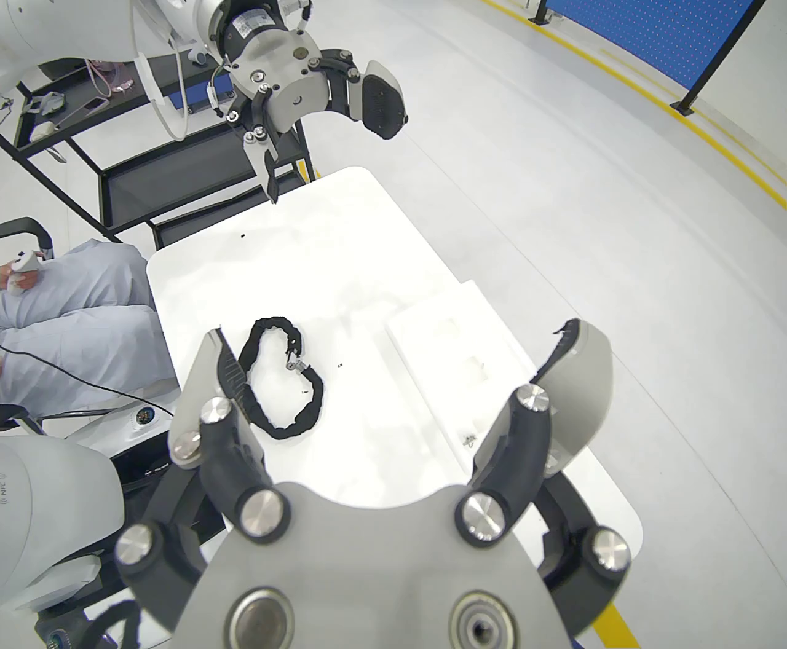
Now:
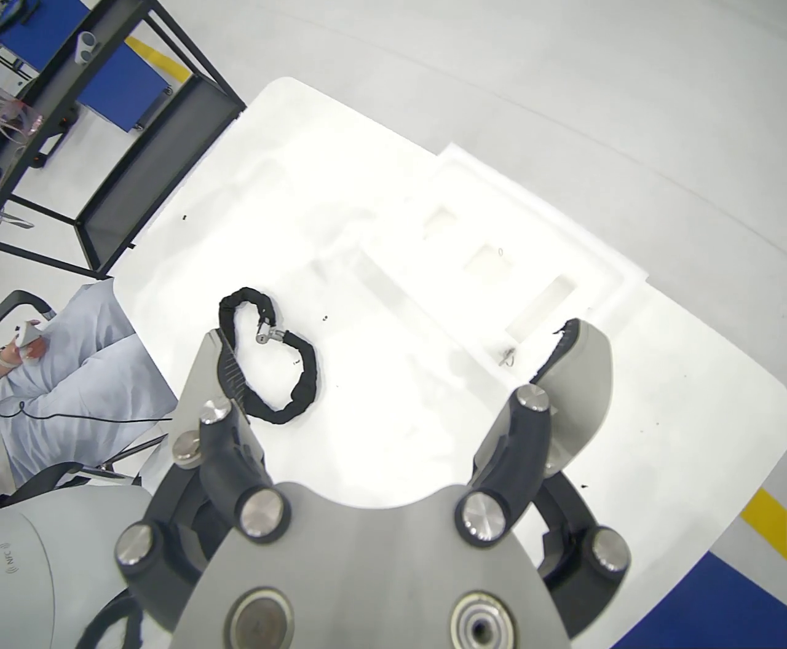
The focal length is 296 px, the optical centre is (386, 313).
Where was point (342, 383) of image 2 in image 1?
[338, 421]
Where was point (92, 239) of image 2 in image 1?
[112, 197]
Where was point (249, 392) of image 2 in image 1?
[254, 403]
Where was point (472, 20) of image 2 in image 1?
[500, 162]
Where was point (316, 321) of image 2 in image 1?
[332, 365]
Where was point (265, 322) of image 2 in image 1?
[294, 352]
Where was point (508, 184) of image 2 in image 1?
[500, 322]
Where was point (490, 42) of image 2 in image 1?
[508, 185]
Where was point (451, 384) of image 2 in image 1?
[421, 447]
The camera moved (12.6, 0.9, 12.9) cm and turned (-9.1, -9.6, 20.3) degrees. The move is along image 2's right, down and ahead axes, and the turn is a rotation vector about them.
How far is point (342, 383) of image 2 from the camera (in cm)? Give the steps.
Match in image 1: (338, 421)
Lens distortion: small
With the camera's turn undone = (338, 421) rotated by (9.1, 9.6, -20.3) degrees = (418, 372)
Disparity in x = 418 − 342 = 76 px
Pixels from centre = 418 − 386 = 32 px
Depth = (focal length × move right − pixels from centre × move ahead) / disparity = (296 × 12.6 − 32 × 12.9) / 76 = (3729.6 − 412.8) / 76 = 3316.8 / 76 = 43.6 cm
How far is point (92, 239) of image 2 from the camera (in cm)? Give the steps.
Match in image 1: (112, 197)
Lens distortion: too large to triangulate
Depth by eye ≈ 102.3 cm
